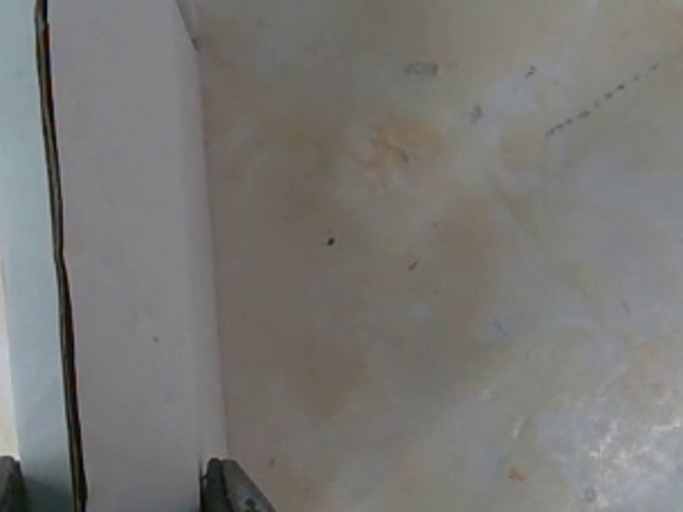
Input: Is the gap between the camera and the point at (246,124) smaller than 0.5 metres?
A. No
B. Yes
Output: B. Yes
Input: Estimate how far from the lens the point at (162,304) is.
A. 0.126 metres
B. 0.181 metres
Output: A. 0.126 metres
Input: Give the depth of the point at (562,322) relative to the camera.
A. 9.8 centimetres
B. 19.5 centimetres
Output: B. 19.5 centimetres
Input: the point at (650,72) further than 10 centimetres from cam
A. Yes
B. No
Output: A. Yes
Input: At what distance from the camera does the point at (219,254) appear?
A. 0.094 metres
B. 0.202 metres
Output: B. 0.202 metres
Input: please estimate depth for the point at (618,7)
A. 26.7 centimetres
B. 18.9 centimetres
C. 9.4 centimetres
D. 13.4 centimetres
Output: B. 18.9 centimetres
